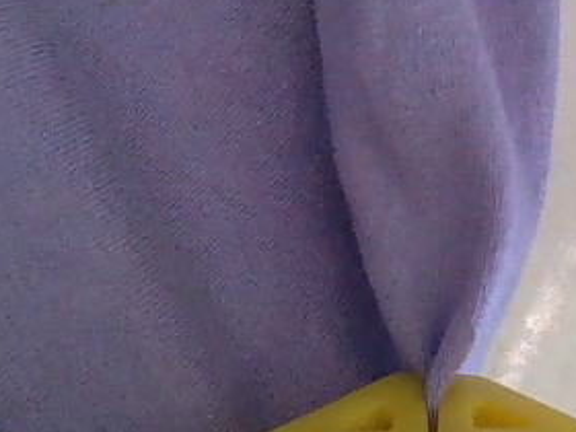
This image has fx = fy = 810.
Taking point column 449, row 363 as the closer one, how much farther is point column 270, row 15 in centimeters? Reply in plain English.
The gap is 2.1 cm.
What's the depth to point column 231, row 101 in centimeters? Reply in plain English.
Point column 231, row 101 sits about 11.3 cm away.
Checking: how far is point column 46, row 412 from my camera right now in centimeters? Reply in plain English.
About 10.4 cm.
